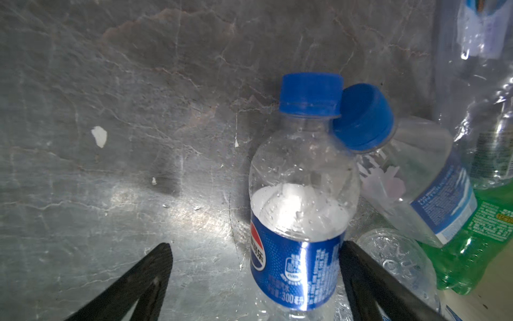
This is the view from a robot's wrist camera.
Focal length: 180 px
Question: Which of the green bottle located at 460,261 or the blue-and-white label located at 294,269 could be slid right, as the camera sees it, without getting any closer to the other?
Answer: the green bottle

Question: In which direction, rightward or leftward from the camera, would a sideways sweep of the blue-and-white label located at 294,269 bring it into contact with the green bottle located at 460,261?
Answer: rightward

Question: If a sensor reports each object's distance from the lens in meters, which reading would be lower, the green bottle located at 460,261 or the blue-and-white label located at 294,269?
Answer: the blue-and-white label

